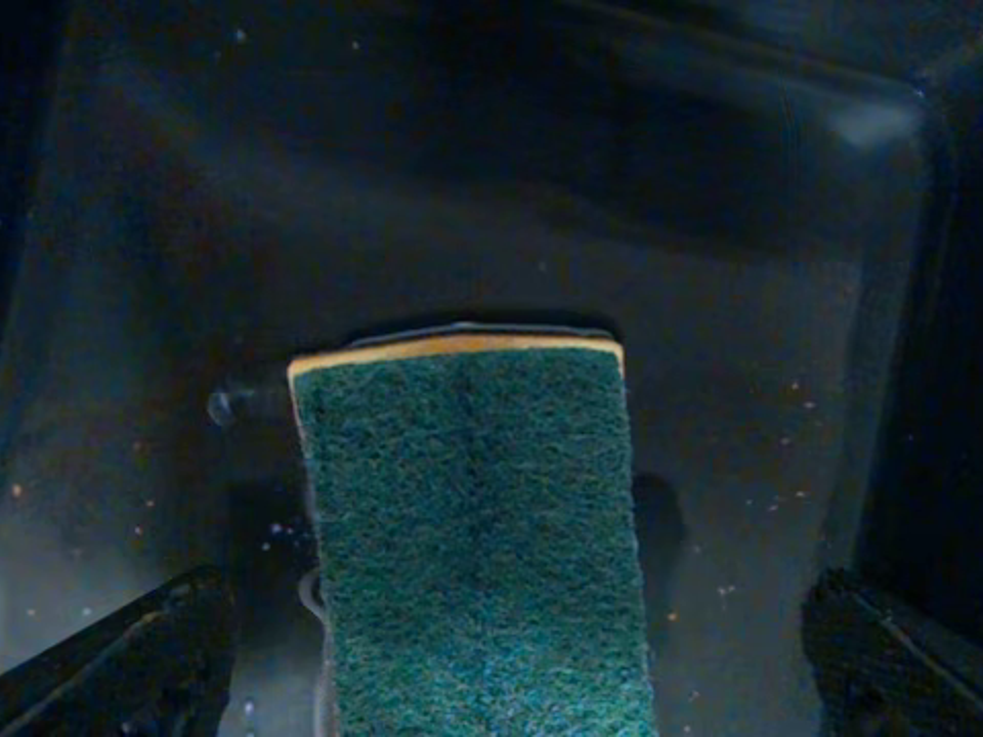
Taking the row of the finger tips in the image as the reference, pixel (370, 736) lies below it.
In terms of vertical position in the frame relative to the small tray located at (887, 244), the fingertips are further down.
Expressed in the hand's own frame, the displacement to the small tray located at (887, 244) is 77 mm right, 35 mm up and 65 mm forward.
